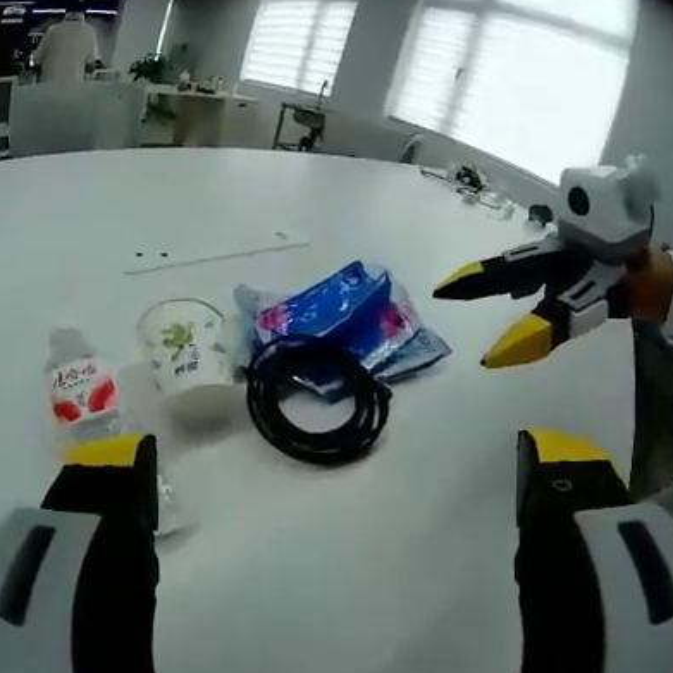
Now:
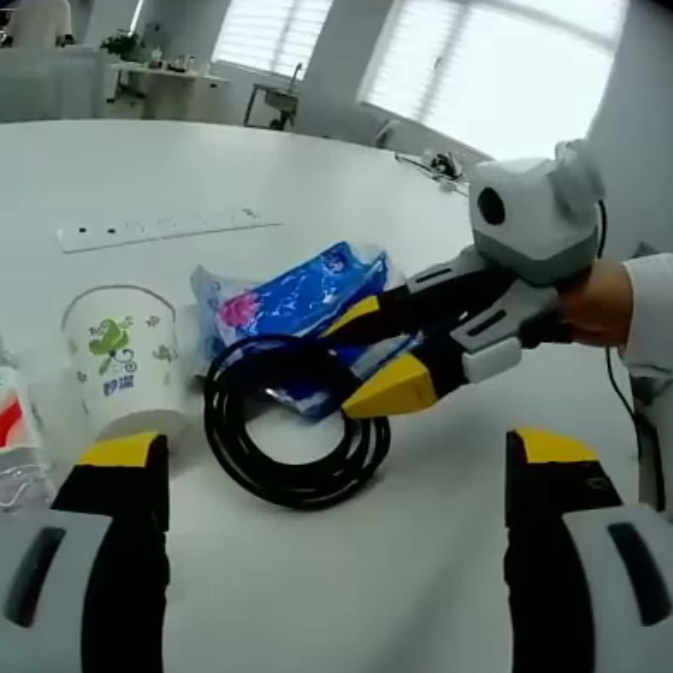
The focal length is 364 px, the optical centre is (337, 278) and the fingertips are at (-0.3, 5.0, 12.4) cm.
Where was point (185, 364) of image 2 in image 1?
[232, 357]
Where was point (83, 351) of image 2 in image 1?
[158, 346]
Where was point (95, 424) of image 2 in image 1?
[167, 398]
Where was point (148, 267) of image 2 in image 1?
[198, 284]
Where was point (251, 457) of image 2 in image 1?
[282, 425]
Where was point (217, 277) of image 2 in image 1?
[256, 292]
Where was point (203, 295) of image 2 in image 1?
[244, 306]
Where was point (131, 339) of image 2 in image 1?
[194, 337]
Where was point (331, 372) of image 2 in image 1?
[345, 365]
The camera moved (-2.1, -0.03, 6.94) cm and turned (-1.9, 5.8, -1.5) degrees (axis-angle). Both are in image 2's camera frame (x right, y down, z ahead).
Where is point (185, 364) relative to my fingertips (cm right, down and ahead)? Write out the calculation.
Match in image 1: (232, 357)
Lens distortion: too large to triangulate
Depth ≈ 23.4 cm
Right of the camera ≈ -10.6 cm
Down from the camera ≈ 6.0 cm
Offset = (right, down, depth) - fingertips = (-10.6, 6.0, 23.4) - (-0.3, 5.0, 12.4) = (-10.3, 1.0, 11.0) cm
Is that point where the fingertips would close? no
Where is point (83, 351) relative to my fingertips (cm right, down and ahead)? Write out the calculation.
Match in image 1: (158, 346)
Lens distortion: too large to triangulate
Depth ≈ 15.0 cm
Right of the camera ≈ -13.0 cm
Down from the camera ≈ 3.7 cm
Offset = (right, down, depth) - fingertips = (-13.0, 3.7, 15.0) - (-0.3, 5.0, 12.4) = (-12.7, -1.3, 2.6) cm
Is that point where the fingertips would close? no
